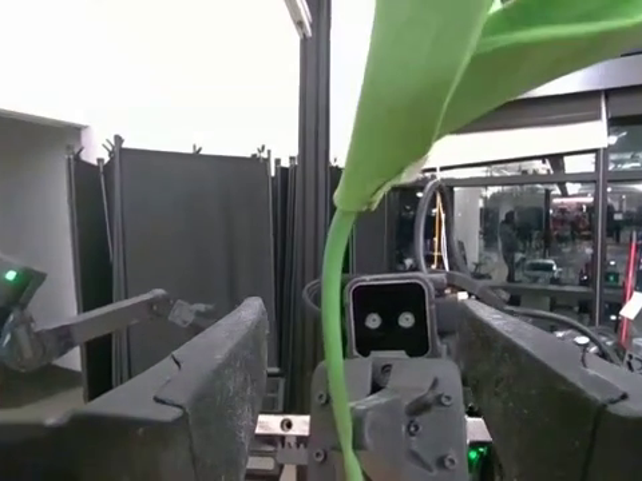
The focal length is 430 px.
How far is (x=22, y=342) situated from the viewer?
0.562 meters

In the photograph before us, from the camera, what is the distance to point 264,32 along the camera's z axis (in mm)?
2836

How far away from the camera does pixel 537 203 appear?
3.136m

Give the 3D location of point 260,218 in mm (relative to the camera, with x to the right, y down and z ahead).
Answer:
(-360, -132, 2595)

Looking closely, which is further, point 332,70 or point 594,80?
point 594,80

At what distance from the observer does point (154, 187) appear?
2235 millimetres

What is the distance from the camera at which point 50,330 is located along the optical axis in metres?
0.579

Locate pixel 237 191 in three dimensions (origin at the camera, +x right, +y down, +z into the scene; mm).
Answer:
(-477, -280, 2498)

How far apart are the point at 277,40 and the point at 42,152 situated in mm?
1933

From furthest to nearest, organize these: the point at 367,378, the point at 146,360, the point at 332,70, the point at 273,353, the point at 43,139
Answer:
1. the point at 43,139
2. the point at 273,353
3. the point at 146,360
4. the point at 332,70
5. the point at 367,378

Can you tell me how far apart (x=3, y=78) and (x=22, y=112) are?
0.223m

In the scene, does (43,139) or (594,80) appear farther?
(43,139)

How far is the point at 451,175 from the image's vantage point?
3.479 m

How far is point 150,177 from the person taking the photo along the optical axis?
2.225m

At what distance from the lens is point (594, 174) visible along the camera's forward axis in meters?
2.919

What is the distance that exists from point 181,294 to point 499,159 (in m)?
2.433

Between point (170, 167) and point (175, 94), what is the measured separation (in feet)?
3.250
